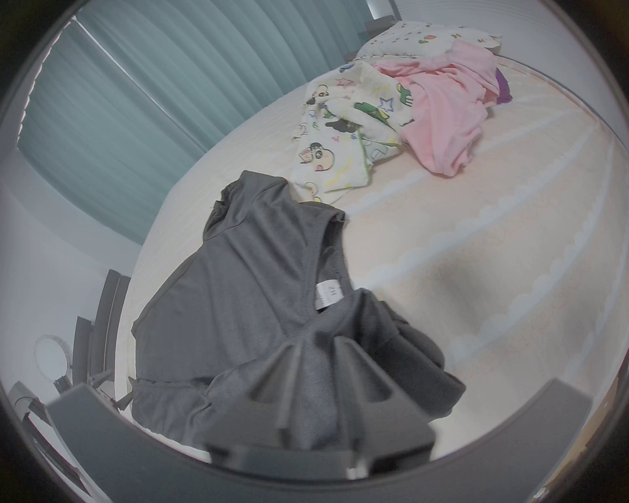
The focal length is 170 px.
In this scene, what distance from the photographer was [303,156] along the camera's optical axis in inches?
9.43

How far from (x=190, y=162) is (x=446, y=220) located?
1.86m

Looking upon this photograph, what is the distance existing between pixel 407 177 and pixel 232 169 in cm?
44.1

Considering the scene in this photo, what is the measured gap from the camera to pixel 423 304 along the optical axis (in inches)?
4.24

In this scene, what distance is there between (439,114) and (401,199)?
107mm

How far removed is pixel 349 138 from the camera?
0.17m

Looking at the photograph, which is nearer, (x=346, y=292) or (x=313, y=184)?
(x=346, y=292)

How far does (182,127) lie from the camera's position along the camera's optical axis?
974mm

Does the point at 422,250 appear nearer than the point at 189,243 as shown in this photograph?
Yes

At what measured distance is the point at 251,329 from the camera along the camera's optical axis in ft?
0.51

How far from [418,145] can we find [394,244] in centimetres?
11.3

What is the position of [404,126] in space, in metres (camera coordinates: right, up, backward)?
(0.098, 0.136, -0.147)

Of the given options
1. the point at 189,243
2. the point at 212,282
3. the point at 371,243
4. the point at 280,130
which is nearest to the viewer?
the point at 371,243

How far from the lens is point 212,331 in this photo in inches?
6.88

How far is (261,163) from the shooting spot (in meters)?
0.33

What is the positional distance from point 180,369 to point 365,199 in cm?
32.9

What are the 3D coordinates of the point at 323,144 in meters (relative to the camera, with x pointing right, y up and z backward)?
(0.010, 0.125, -0.179)

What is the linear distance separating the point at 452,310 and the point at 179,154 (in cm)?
191.2

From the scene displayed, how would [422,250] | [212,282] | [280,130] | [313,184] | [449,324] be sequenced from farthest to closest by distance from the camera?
[280,130] > [212,282] > [313,184] > [422,250] > [449,324]

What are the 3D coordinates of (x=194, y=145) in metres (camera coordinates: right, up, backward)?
(-1.041, 0.919, -1.130)

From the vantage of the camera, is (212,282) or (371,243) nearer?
(371,243)

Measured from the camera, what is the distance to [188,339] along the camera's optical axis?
188mm

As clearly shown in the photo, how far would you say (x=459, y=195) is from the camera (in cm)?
12.6
